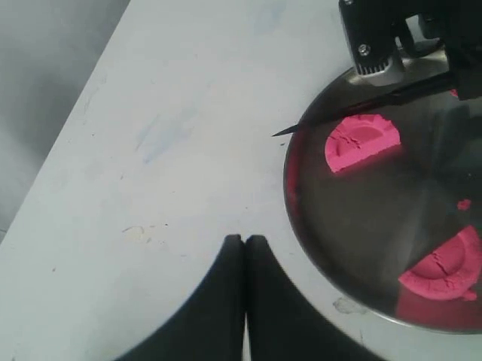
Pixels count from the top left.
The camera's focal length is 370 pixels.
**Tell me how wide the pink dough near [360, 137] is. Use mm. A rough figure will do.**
42 mm.

